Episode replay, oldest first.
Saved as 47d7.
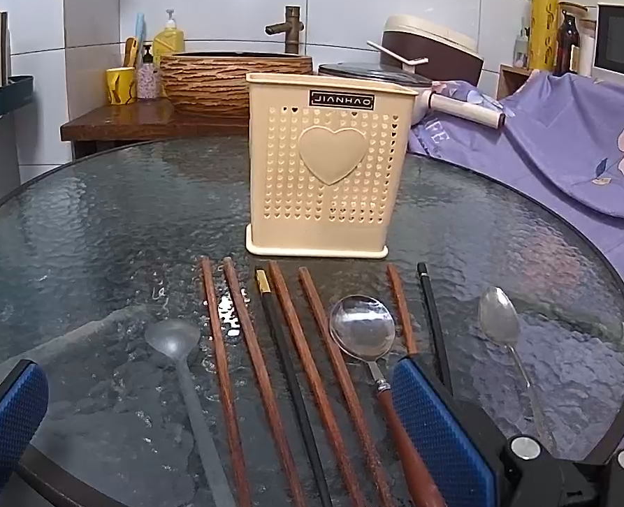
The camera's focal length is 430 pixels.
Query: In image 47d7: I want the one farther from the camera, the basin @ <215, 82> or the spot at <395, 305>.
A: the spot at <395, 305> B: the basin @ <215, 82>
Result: B: the basin @ <215, 82>
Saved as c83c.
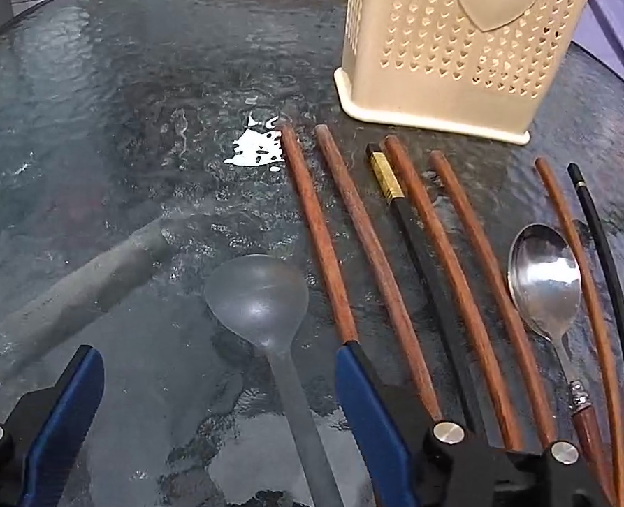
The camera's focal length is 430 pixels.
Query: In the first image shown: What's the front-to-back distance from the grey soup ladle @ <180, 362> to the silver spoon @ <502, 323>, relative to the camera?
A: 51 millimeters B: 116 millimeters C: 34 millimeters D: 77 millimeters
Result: A: 51 millimeters
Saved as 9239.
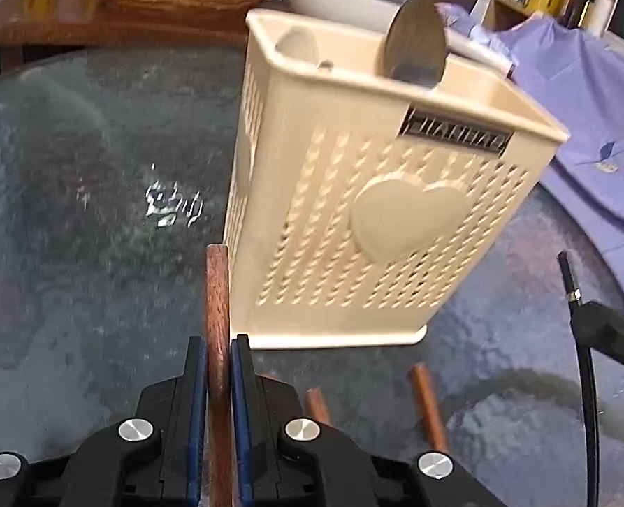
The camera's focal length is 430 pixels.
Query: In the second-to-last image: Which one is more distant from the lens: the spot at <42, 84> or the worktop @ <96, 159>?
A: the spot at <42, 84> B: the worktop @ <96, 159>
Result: A: the spot at <42, 84>
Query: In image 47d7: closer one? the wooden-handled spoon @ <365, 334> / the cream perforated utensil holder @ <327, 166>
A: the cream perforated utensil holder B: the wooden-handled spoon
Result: B: the wooden-handled spoon
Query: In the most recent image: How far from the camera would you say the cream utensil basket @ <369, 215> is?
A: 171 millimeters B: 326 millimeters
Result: A: 171 millimeters
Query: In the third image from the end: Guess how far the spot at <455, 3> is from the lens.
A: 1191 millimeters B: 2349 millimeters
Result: A: 1191 millimeters
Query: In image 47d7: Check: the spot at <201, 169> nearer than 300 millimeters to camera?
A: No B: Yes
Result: A: No
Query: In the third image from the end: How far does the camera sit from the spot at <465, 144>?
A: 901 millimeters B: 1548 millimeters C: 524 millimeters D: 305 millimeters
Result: A: 901 millimeters
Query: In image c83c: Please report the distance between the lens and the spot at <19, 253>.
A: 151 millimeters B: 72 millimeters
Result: A: 151 millimeters
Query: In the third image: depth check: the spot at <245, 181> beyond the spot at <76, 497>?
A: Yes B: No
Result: A: Yes
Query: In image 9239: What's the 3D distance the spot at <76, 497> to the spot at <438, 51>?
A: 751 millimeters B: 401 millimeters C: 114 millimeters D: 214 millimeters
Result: D: 214 millimeters
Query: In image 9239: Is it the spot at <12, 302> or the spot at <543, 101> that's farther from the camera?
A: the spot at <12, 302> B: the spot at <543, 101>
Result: B: the spot at <543, 101>
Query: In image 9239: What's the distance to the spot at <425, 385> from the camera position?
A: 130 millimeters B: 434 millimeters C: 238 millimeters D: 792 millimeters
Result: C: 238 millimeters
